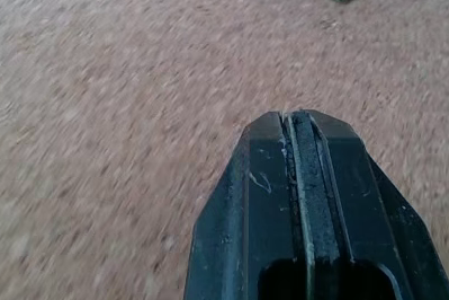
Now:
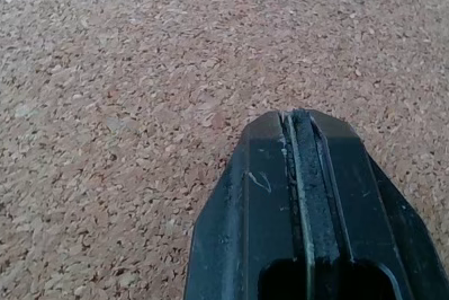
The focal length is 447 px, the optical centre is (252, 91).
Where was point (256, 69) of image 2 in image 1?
[256, 73]
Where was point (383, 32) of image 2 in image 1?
[359, 37]
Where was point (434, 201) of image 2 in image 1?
[404, 174]
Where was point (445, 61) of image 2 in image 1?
[411, 60]
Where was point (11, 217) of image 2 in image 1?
[72, 201]
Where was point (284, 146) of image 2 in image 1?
on the gripper
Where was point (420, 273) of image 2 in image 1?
on the gripper
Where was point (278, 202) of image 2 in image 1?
on the gripper
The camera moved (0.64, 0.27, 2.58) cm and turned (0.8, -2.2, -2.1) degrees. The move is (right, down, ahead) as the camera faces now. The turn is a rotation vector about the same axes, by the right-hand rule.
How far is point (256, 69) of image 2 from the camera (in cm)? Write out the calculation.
Match in image 1: (256, 73)
Lens distortion: small
Corrected for the turn = (256, 73) rotated by (-0.8, 2.2, 2.1) degrees = (274, 80)
Disparity in x = 274 - 256 = 18 px
Pixels from centre = 274 - 252 = 22 px
Depth = (focal length × move right - pixels from centre × move ahead) / disparity = (447 × 0.64 - 22 × 2.58) / 18 = (286.08 - 56.76) / 18 = 229.32 / 18 = 12.7 cm
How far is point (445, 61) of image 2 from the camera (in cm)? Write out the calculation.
Match in image 1: (411, 60)
Lens distortion: small
Corrected for the turn = (411, 60) rotated by (-0.8, 2.2, 2.1) degrees = (431, 72)
Disparity in x = 431 - 445 = -14 px
Pixels from centre = 431 - 252 = 179 px
Depth = (focal length × move right - pixels from centre × move ahead) / disparity = (447 × 0.64 - 179 × 2.58) / (-14) = (286.08 - 461.82) / (-14) = -175.74 / (-14) = 12.6 cm
